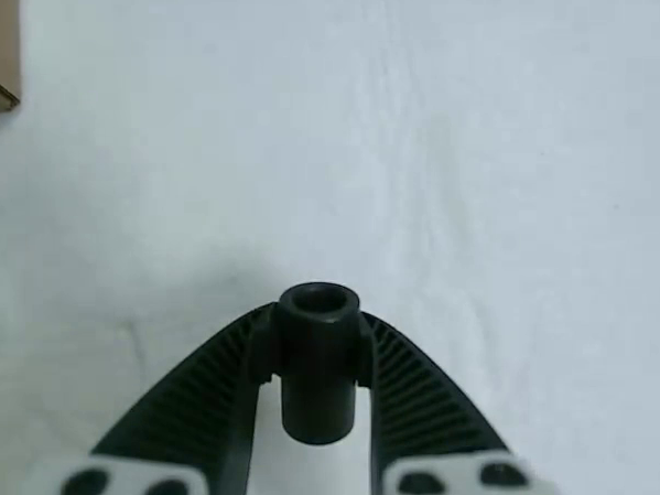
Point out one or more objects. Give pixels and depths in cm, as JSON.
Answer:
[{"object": "bare worktop", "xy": [468, 151], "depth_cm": 16.7}, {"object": "short black cylindrical sleeve", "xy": [317, 389], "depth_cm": 12.4}]

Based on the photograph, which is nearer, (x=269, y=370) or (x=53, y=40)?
(x=269, y=370)

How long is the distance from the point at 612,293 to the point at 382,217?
0.252 feet

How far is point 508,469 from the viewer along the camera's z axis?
7.7cm

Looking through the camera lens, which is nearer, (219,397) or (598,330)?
(219,397)

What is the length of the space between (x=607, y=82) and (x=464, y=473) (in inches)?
5.93

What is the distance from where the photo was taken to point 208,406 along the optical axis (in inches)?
3.74

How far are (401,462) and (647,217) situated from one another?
0.13 metres

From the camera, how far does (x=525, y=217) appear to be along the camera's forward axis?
163 millimetres

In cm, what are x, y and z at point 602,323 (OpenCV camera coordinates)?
(8.6, 2.4, 15.7)

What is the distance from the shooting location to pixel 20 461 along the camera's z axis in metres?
0.15

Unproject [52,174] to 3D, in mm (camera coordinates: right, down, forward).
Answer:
(-93, -24, 168)

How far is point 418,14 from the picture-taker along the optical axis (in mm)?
176

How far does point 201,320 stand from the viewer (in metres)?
0.16

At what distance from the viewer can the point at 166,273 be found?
162mm

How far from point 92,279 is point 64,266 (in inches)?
0.40

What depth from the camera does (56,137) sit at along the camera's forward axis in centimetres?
17.0
